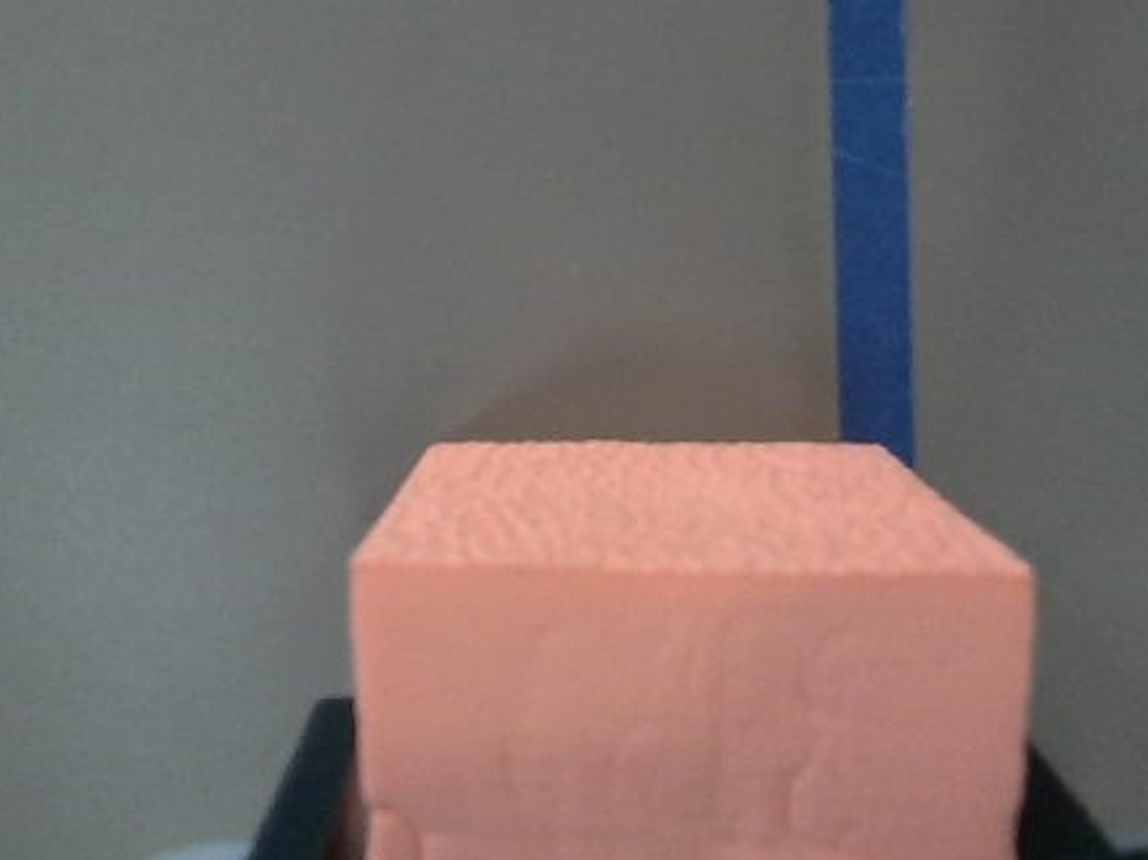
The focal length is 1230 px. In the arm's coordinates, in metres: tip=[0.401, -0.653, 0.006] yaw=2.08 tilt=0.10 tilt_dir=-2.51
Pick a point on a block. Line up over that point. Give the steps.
Block: at (691, 684)
Going straight down, the gripper lands at: (646, 727)
Offset right in the picture ≈ 0.002 m
Offset up in the picture ≈ 0.025 m
Picture right, in the arm's axes = (cos(yaw), sin(yaw)) = (cos(2.08), sin(2.08)) = (-0.487, 0.873)
Picture up, in the arm's axes = (-sin(yaw), cos(yaw)) = (-0.873, -0.487)
Move = offset right * picture right + offset up * picture up = 0.002 * (-0.487, 0.873) + 0.025 * (-0.873, -0.487) = (-0.023, -0.010) m
New position = tip + move = (0.401, -0.653) + (-0.023, -0.010) = (0.378, -0.663) m
Length of the move = sqrt((-0.023)^2 + (-0.010)^2) = 0.025 m
Already lined up (within 0.02 m)? 0.025 >= 0.02, so no
